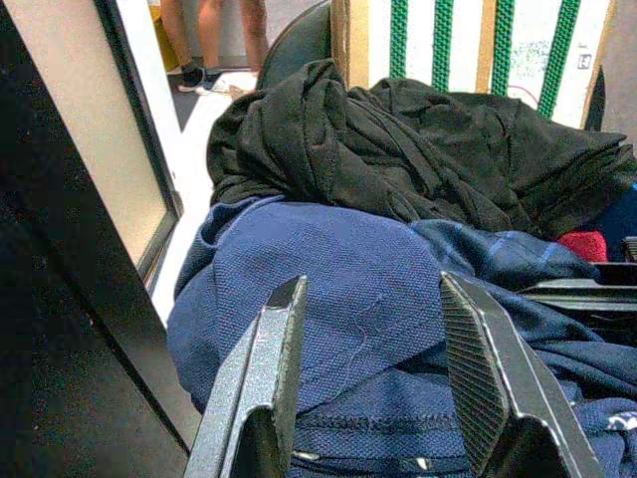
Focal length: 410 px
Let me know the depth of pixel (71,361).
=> approx. 0.356 meters
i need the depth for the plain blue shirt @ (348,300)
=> approx. 0.173 meters
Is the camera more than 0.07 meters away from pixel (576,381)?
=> yes
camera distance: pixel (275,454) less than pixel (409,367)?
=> yes
